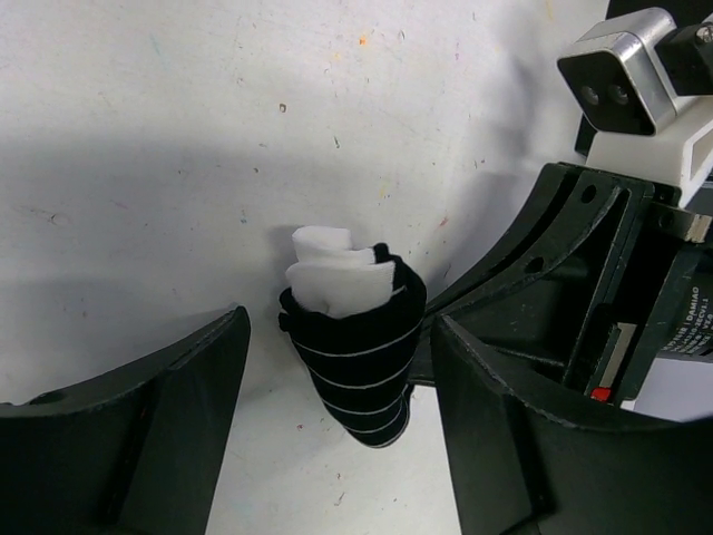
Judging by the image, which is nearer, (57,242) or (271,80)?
(57,242)

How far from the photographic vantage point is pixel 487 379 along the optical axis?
0.293ft

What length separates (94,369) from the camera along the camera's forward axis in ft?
0.411

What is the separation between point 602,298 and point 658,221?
34 millimetres

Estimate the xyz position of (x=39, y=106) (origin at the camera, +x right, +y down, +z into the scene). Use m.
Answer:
(-0.076, -0.039, 0.104)

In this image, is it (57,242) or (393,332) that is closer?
(57,242)

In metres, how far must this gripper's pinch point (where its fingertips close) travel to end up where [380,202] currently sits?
0.062

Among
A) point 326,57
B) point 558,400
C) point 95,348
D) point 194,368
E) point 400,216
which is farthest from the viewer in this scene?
point 400,216

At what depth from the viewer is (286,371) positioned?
0.173m

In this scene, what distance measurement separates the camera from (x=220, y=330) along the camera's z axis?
12.2cm

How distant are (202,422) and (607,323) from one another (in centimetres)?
14.5

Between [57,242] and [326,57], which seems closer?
[57,242]

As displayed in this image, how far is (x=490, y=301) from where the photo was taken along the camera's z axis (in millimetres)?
178

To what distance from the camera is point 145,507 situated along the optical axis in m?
0.081

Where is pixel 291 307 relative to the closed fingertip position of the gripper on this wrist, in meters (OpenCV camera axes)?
(-0.016, -0.005, 0.001)

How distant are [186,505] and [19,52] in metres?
0.111

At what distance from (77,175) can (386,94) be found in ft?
0.378

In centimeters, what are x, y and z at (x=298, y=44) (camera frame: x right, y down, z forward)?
(-1.9, -7.6, 14.5)

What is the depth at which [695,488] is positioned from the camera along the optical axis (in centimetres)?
3.8

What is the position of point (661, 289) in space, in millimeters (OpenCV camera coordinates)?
(110, 7, 156)

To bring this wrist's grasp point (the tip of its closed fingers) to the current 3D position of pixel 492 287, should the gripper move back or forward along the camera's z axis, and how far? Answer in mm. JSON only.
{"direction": "forward", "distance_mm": 28}

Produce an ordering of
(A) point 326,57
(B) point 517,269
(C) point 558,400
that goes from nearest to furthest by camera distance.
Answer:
(C) point 558,400 → (A) point 326,57 → (B) point 517,269

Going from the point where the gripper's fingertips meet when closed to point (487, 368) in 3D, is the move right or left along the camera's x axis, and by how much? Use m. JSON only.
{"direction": "right", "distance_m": 0.035}

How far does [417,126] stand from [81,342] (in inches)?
5.92

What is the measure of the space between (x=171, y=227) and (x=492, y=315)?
0.127m

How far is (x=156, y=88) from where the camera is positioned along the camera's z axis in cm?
12.0

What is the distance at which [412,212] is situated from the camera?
0.201 meters
